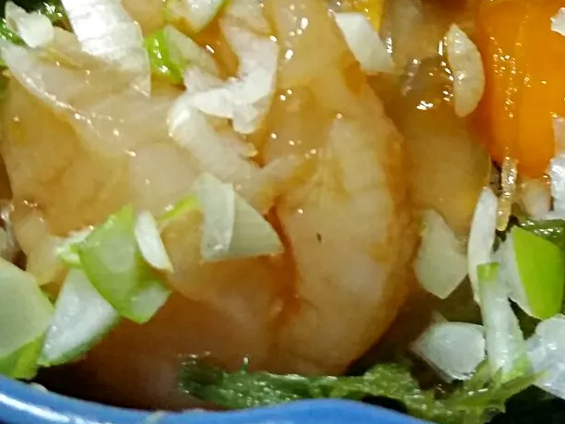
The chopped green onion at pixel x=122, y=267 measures 0.006 metres across.
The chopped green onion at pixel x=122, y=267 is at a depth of 0.179 metres.
